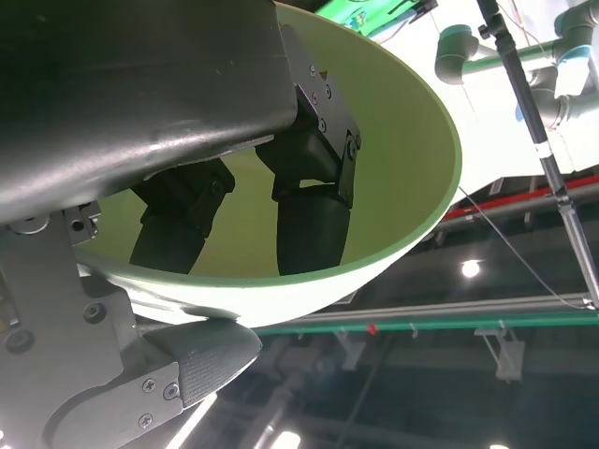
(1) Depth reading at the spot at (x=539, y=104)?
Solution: 1.30m.
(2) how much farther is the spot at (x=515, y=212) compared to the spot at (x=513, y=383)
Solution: 1.14m.
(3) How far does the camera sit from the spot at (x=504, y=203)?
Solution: 3.96m.
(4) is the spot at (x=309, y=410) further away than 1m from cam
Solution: Yes.
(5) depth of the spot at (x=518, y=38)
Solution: 1.39m.
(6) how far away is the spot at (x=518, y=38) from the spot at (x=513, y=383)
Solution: 2.42m.
